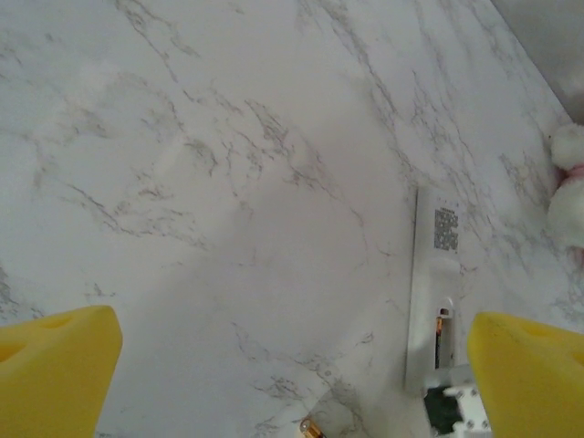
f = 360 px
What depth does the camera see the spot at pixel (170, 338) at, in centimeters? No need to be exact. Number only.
21
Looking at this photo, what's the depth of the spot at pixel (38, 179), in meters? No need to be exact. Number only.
0.18
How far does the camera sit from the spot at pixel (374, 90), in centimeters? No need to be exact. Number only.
31
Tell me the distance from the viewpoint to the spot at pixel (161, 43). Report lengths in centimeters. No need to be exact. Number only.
22
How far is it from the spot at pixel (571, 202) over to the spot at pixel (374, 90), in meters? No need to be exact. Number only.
0.23
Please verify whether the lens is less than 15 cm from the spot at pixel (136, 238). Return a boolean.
false
